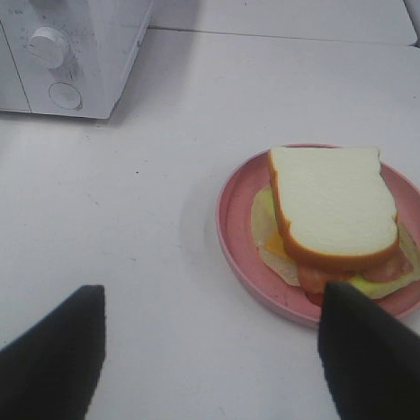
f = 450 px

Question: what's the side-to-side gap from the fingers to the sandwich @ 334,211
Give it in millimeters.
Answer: right: 112 millimetres

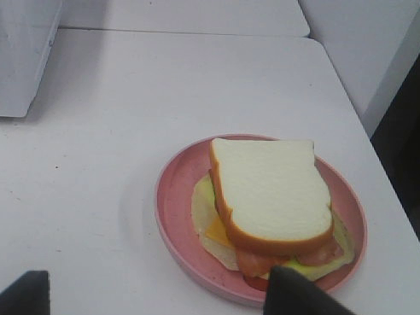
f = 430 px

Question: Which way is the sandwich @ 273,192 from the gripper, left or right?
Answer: right

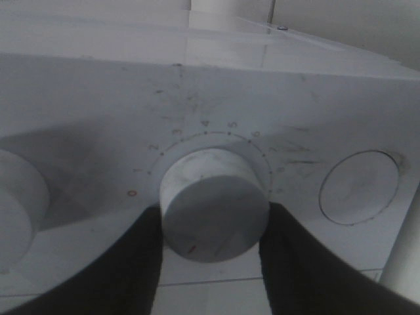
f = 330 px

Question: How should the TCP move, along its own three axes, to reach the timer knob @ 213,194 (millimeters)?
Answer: right: 1 millimetre, then up: 22 millimetres, then back: 12 millimetres

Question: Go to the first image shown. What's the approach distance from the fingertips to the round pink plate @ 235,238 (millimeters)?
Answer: 286 millimetres

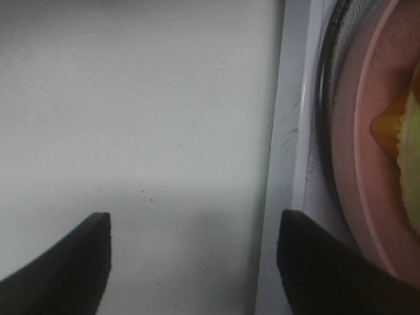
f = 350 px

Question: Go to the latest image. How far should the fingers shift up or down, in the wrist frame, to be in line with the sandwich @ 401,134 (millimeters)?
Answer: up: 14 millimetres

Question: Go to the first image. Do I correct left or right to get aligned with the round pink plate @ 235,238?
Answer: right

